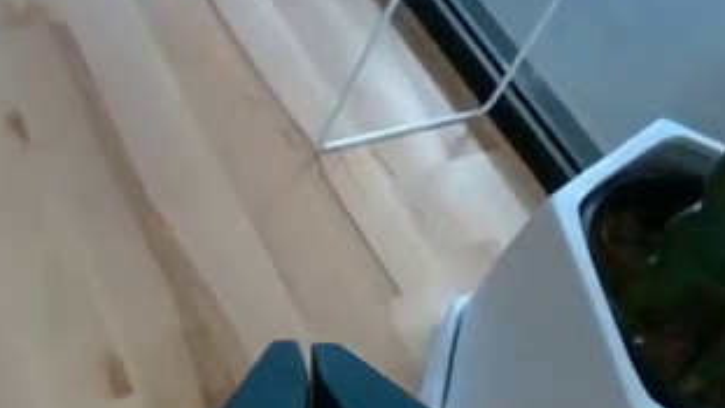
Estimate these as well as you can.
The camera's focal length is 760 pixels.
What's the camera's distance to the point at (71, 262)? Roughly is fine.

33 centimetres

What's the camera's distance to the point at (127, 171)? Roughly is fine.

37 centimetres

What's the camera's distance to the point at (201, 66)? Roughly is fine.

44 centimetres

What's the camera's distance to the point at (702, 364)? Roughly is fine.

25 centimetres

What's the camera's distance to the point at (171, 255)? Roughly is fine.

36 centimetres

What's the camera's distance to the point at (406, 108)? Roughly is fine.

47 centimetres

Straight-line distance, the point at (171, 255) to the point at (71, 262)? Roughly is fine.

5 centimetres

